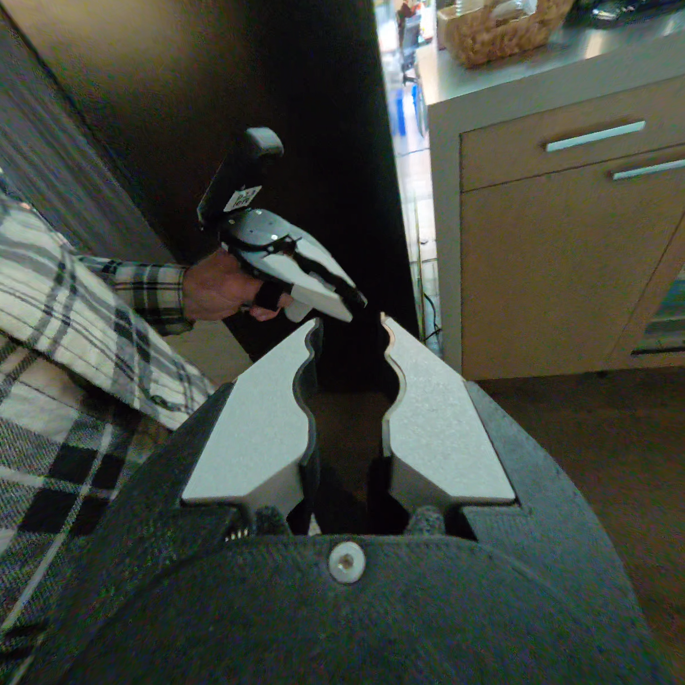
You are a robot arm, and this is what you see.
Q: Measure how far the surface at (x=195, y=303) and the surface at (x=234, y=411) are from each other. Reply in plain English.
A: Measured in 3D, the distance from the surface at (x=195, y=303) to the surface at (x=234, y=411) is 0.298m.
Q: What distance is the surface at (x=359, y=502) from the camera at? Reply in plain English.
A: The surface at (x=359, y=502) lies at roughly 1.159m from the camera.
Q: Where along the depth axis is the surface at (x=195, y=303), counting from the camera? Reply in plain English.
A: The picture puts the surface at (x=195, y=303) at a depth of 0.343m.
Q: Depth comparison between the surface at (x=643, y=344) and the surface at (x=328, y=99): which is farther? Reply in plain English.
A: Of the surface at (x=643, y=344) and the surface at (x=328, y=99), the camera is farther from the surface at (x=643, y=344).
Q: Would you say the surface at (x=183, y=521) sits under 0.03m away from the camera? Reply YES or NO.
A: NO.
